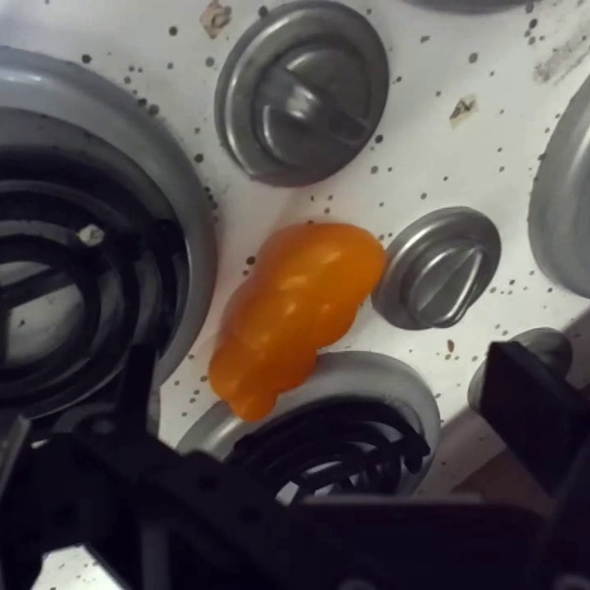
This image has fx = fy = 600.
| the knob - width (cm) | 5.3 |
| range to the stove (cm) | 20.9 |
